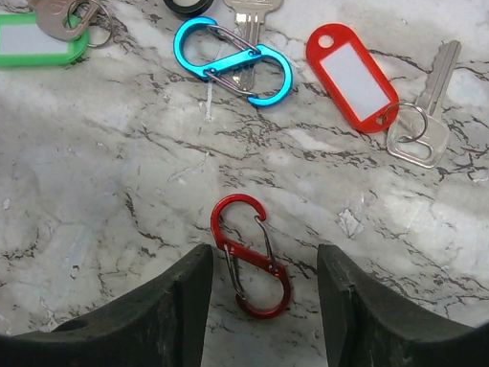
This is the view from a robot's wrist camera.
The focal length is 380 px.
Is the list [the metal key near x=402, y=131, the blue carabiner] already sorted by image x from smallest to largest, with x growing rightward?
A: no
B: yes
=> A: no
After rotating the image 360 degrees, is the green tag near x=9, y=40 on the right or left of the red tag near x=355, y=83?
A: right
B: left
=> B: left
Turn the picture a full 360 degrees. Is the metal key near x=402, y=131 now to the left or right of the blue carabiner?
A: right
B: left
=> A: right
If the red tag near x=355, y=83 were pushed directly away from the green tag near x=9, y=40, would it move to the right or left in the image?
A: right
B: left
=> A: right
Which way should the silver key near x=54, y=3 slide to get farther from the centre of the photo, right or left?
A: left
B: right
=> A: left
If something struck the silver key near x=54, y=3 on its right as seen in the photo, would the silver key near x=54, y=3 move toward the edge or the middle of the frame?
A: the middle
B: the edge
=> B: the edge
